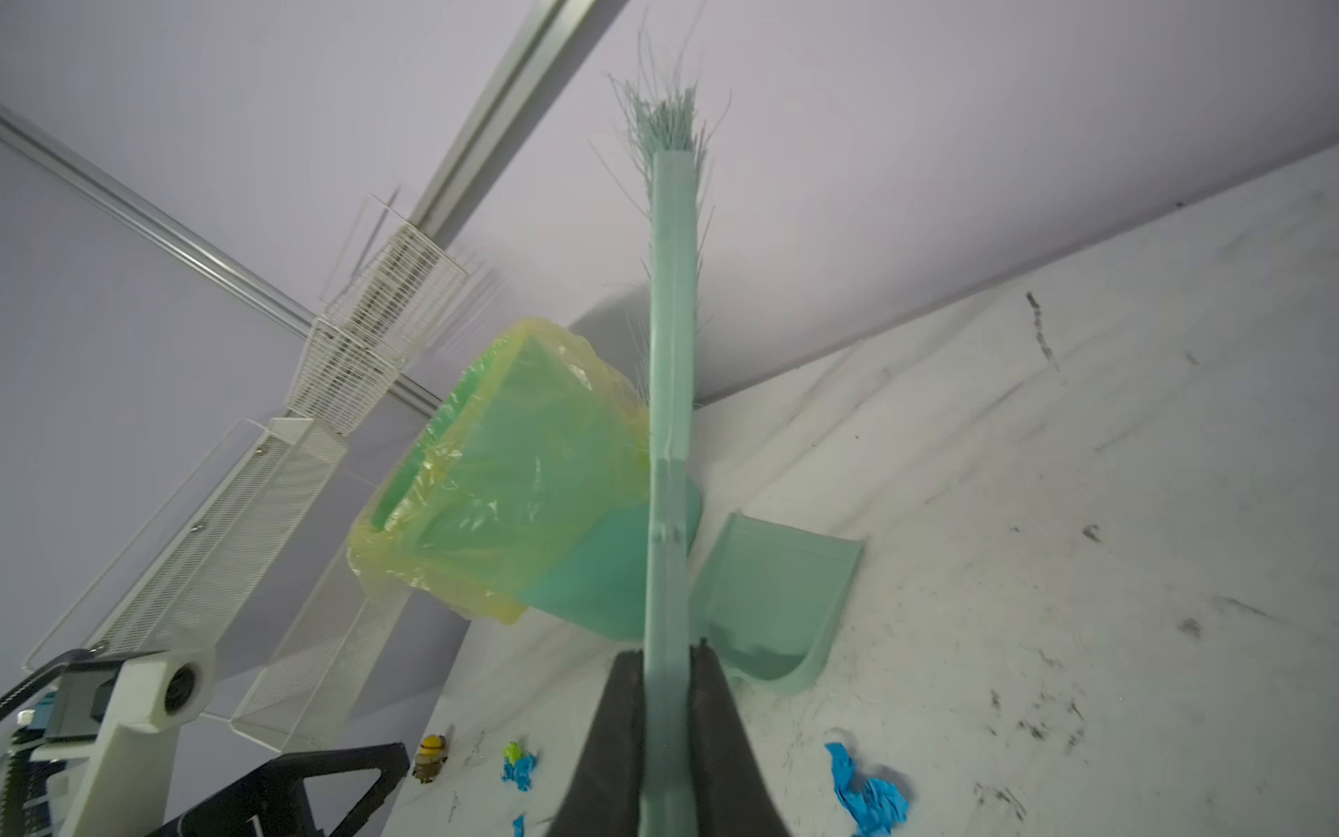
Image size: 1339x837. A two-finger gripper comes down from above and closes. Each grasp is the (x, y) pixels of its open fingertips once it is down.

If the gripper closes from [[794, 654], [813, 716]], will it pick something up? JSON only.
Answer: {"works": true}

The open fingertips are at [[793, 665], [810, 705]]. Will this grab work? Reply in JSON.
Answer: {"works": true}

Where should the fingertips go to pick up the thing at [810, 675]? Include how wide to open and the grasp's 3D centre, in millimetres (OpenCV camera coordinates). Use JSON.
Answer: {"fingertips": [[796, 649], [824, 710]], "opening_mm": 43, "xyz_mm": [107, 184, 338]}

